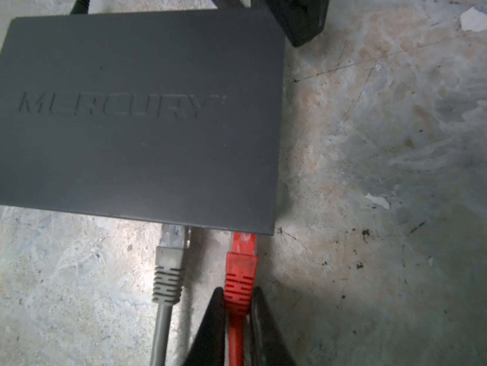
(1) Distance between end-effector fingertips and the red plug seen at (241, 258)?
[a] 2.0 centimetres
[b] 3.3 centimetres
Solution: [a] 2.0 centimetres
